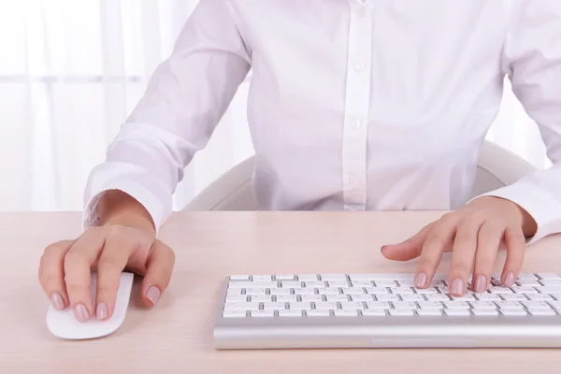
**Question:** Less than 1.6 feet from the camera: is that where the white computer mouse is? Return a boolean.
**Answer:** False

**Question:** In this picture, how far from the camera is the shirt cuff @ x=129, y=188 in feet?
**Answer:** 4.0

**Question:** What is the depth value of the spot at x=204, y=48 in feet?
**Answer:** 5.1

**Question:** distance camera the spot at x=306, y=131
(in feet)
**Answer:** 4.9

**Question:** Tell me the distance between the shirt cuff @ x=129, y=188 and the white computer mouse @ x=92, y=325. (in feet)
**Answer:** 1.2

**Question:** Judging from the image, how far is the spot at x=306, y=131 from the spot at x=551, y=21 in feet?
**Answer:** 1.3

